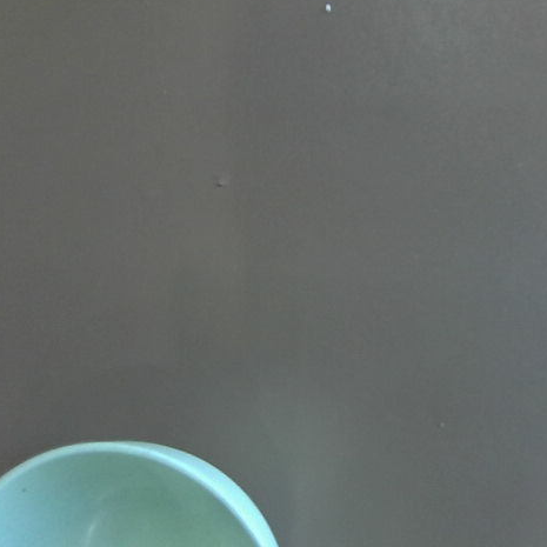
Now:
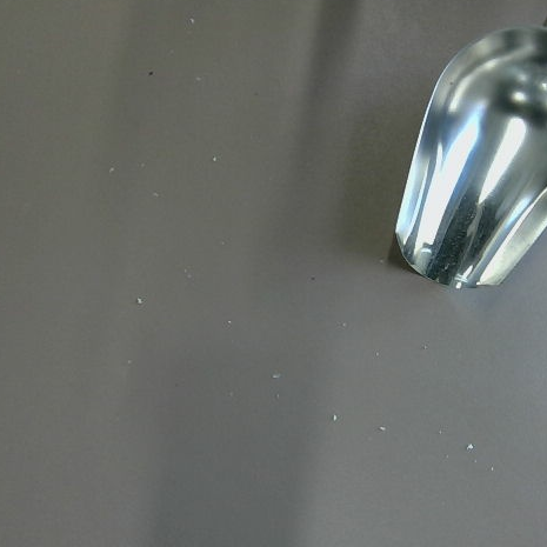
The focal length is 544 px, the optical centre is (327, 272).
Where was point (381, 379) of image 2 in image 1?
out of view
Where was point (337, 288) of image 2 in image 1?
out of view
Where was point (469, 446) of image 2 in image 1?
out of view
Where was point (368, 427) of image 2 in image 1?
out of view
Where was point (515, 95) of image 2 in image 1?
out of view
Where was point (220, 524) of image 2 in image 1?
out of view
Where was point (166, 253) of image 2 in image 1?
out of view
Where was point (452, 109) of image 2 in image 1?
out of view
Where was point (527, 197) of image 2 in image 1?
out of view
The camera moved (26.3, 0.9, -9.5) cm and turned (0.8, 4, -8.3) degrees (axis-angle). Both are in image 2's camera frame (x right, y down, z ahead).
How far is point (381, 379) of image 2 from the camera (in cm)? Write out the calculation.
In image 1: out of view, so can't triangulate
Estimated depth ≈ 32.4 cm
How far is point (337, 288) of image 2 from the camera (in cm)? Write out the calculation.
In image 1: out of view, so can't triangulate
Estimated depth ≈ 33.0 cm
